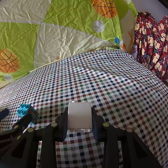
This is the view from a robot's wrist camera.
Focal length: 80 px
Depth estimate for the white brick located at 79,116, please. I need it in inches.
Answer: 3.7in
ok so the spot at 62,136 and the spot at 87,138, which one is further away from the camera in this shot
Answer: the spot at 87,138
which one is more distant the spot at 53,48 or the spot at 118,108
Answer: the spot at 53,48
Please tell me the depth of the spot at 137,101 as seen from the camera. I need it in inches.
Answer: 5.8in
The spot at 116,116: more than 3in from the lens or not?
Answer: yep
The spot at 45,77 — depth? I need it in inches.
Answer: 10.9in
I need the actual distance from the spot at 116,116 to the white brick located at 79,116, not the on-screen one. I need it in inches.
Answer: 3.2in
